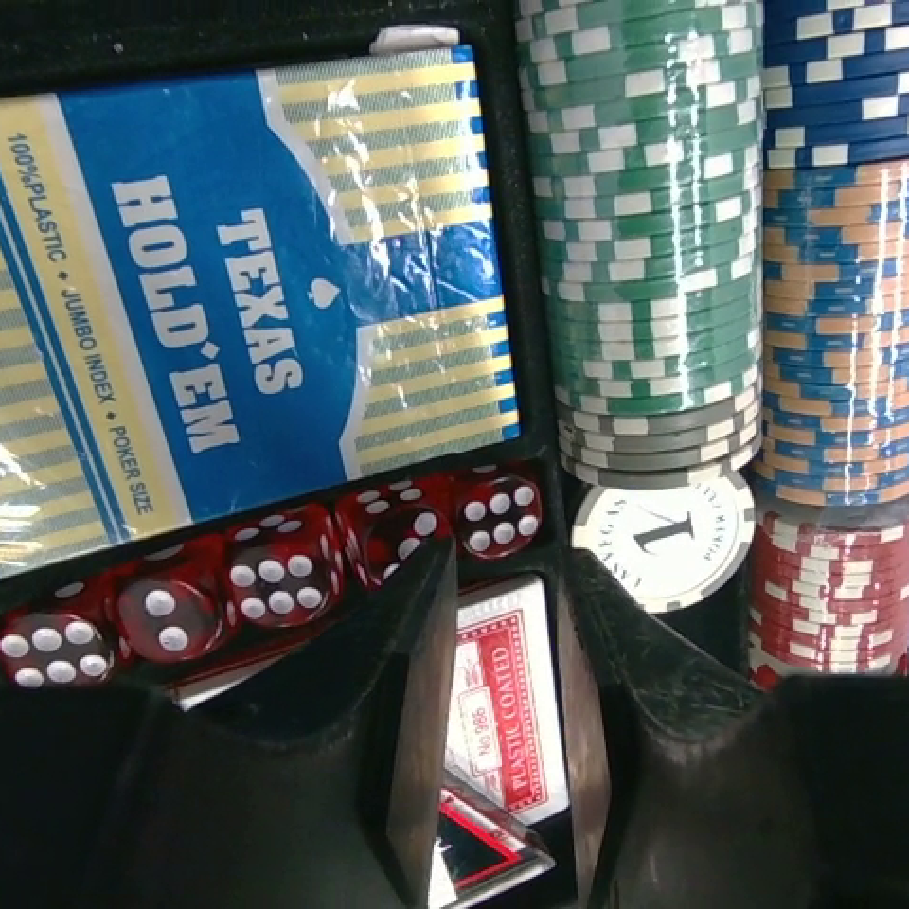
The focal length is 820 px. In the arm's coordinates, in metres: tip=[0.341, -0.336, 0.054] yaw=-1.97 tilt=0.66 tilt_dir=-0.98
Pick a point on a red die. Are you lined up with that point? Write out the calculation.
Red die: pixel (285, 563)
Going straight down, the gripper lands at: (483, 540)
Error right in the picture ≈ -0.037 m
Error up in the picture ≈ 0.002 m
Picture right, in the arm's axes = (cos(yaw), sin(yaw)) = (cos(-1.97), sin(-1.97)) = (-0.389, -0.921)
Picture up, in the arm's axes = (-sin(yaw), cos(yaw)) = (0.921, -0.389)
Move = error right × picture right + error up × picture up = -0.037 × (-0.389, -0.921) + 0.002 × (0.921, -0.389) = (0.016, 0.033) m
Goal = tip + move = (0.341, -0.336) + (0.016, 0.033) = (0.357, -0.303) m
Length of the move = √(0.016² + 0.033²) = 0.037 m
Lined up (within 0.02 m)? 0.037 ≥ 0.02, so no
